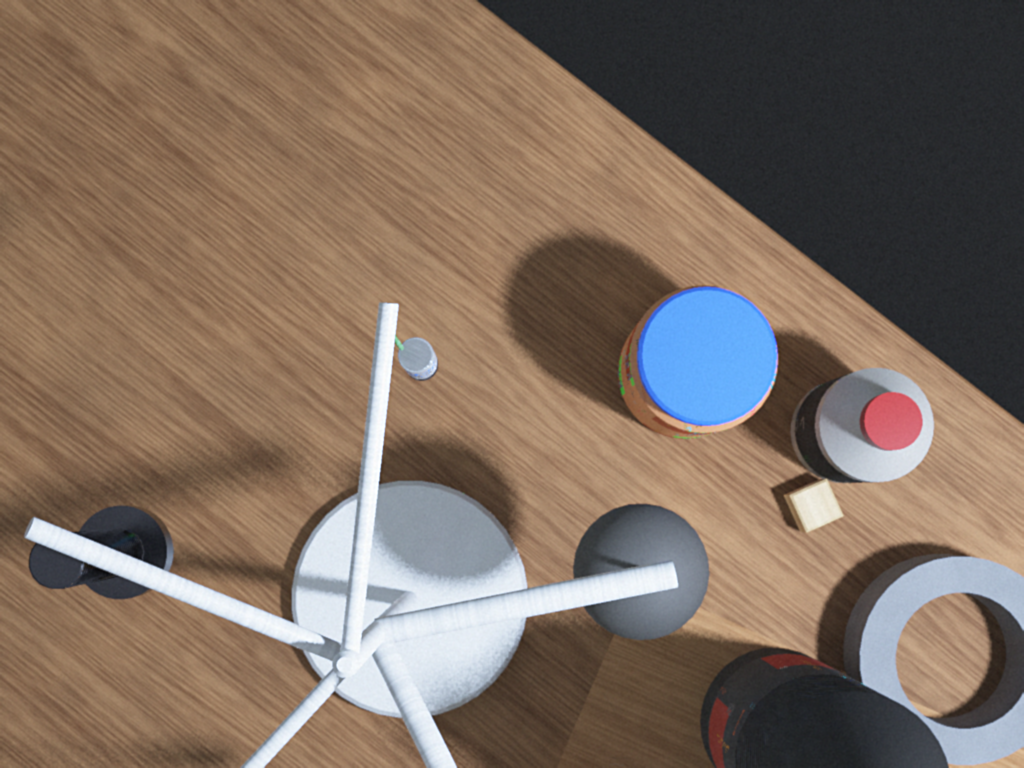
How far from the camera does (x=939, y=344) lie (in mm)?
1701

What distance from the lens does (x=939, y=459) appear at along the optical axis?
1.020 metres

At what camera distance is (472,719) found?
101.0 centimetres

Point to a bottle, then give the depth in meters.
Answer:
(863, 427), 0.890 meters

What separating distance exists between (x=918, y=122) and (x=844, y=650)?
0.846 m

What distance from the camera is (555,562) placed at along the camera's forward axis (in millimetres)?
1016

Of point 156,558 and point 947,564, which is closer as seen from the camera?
point 156,558

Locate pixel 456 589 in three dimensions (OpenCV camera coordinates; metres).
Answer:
(-0.032, 0.119, 1.001)

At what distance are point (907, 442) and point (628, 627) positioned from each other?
0.181m

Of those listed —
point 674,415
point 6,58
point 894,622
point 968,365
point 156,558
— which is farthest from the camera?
point 968,365

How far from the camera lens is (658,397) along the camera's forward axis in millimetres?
897

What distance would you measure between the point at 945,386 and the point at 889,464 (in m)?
0.132

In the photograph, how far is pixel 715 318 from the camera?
0.900 m

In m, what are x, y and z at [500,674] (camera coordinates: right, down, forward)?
(-0.007, 0.170, 1.011)

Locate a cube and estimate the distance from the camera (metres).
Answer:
(813,505), 0.995 metres

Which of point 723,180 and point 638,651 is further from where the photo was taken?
point 723,180

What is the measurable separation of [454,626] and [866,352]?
385 millimetres

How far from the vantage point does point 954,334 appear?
1701 millimetres

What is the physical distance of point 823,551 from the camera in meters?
1.017
